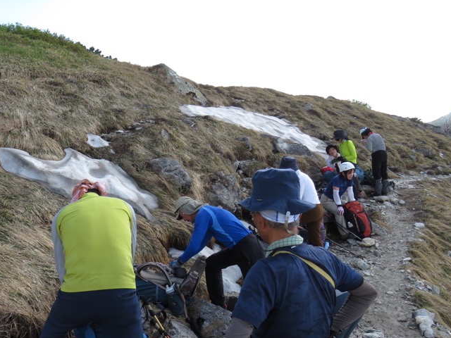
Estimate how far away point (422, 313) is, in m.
5.883
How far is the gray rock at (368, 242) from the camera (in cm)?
868.8
